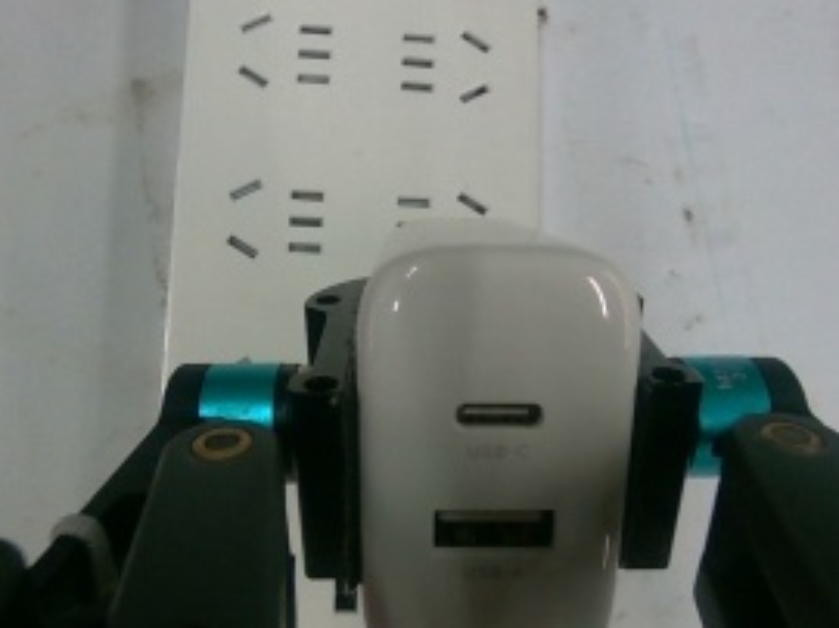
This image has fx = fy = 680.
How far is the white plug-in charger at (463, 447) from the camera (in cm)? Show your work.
Physical span ~ 3.3 cm
Edges: (362, 447), (626, 447)
Span in the image = 626 - 362 = 264 px
Distance = focal length * physical span / span in the image = 680 * 3.3 / 264 = 8.5 cm
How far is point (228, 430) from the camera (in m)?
0.08
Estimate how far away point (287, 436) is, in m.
0.09
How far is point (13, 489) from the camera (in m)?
0.17
